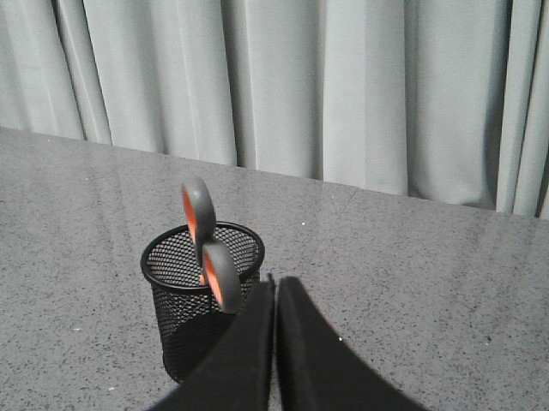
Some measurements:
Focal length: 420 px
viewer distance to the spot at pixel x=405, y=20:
55.3 cm
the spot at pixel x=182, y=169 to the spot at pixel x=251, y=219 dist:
21.4 cm
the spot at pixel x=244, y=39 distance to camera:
63.0 cm
